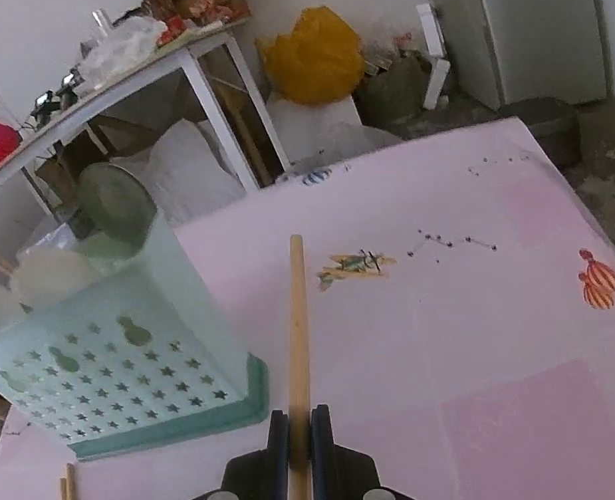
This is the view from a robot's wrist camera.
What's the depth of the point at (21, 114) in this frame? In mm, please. The depth is 2002 mm.
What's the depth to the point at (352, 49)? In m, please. Looks like 1.619 m.
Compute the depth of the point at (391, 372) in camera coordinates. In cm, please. Around 25.0 cm.
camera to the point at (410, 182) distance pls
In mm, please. 432 mm from the camera.
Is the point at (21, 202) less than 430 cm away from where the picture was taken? Yes
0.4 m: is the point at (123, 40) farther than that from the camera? Yes
